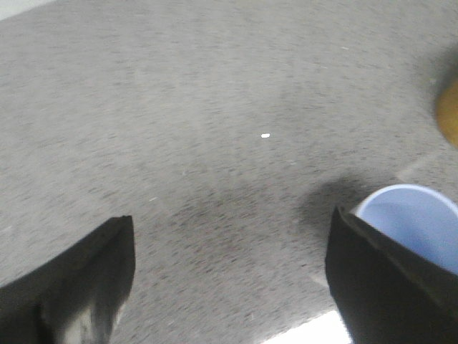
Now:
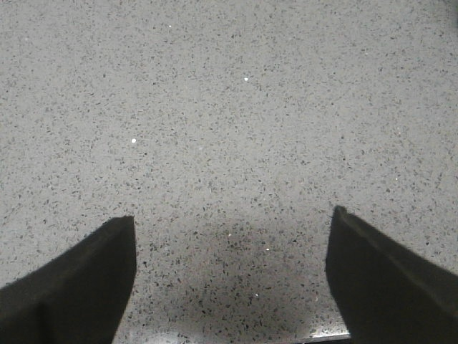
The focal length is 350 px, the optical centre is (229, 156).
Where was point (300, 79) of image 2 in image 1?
out of view
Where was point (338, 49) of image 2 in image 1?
[222, 324]
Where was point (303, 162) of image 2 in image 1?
out of view
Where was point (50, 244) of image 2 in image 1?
out of view
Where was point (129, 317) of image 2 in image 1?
out of view
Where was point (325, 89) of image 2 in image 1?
out of view
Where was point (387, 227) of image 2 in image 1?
out of view
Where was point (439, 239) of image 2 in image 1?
out of view
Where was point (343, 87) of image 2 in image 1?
out of view
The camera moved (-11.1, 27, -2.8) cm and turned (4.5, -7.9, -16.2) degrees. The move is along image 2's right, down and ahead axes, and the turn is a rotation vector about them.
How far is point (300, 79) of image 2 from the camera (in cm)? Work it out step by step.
Same point in image 1: out of view, so can't triangulate
Estimated depth: about 31.9 cm
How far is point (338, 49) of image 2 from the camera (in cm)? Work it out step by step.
Same point in image 1: (222, 324)
Lens distortion: small
With the camera's turn undone = (222, 324) rotated by (-4.5, 7.9, 16.2) degrees = (218, 356)
Shift in y = 356 - 49 = 307 px
Pixels from centre = 356 - 156 = 200 px
Depth = (focal length * move down - pixels from centre * move ahead) / shift = (350 * 27 - 200 * (-2.8)) / 307 = (9450 - (-560)) / 307 = 10010 / 307 = 32.6 cm
